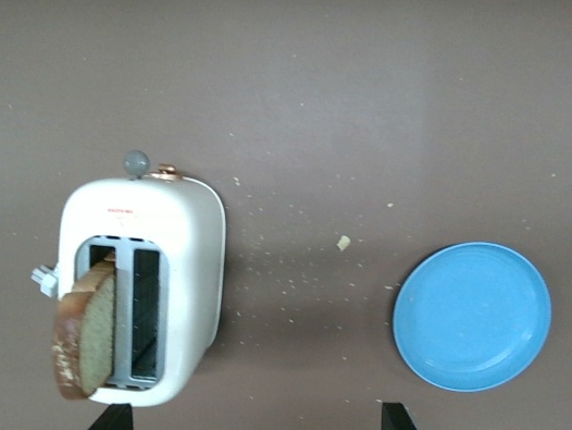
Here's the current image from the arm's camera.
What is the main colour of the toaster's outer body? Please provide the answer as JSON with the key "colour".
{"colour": "white"}
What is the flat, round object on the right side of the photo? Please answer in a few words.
A plate
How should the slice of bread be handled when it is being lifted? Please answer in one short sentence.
Grip the slice gently by its exposed part so that it is not crushed or torn.
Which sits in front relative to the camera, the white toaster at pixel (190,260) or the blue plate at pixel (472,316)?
Between the white toaster at pixel (190,260) and the blue plate at pixel (472,316), the lens is nearest to the white toaster.
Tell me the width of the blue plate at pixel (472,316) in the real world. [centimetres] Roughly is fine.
In reality, the blue plate at pixel (472,316) is 20 cm wide.
